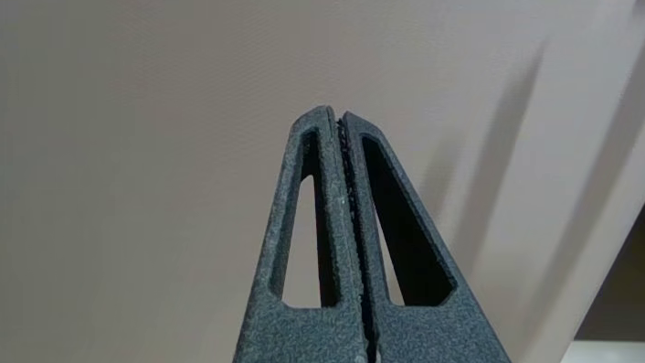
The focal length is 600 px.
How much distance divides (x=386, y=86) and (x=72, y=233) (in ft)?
1.119

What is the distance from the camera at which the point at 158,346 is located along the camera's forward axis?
0.699 metres

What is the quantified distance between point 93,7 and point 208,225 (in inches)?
9.43

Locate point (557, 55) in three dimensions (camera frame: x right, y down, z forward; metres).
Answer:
(0.199, -0.108, 0.515)

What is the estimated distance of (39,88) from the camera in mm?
484

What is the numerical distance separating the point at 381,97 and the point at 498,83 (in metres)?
0.103

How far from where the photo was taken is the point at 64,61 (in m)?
0.471

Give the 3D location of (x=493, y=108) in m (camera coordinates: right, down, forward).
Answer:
(0.152, -0.066, 0.540)

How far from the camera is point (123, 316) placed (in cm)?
66.1

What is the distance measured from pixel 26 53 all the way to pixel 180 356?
40.6 cm

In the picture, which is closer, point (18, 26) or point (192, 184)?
point (18, 26)

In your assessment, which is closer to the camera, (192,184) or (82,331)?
(192,184)

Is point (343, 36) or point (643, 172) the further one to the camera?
point (643, 172)

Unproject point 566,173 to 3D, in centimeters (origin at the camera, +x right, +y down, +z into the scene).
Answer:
(23.7, -0.9, 59.7)

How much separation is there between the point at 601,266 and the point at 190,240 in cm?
45.4

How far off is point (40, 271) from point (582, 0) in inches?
22.60

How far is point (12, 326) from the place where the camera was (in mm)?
656

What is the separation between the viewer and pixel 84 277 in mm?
621

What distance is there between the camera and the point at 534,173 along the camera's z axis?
0.592 metres

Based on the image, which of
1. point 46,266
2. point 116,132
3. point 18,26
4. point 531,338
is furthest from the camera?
point 531,338

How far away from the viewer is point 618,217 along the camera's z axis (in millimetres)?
641

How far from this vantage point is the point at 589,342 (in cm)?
101.1

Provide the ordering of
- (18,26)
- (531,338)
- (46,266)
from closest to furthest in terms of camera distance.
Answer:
(18,26) → (46,266) → (531,338)
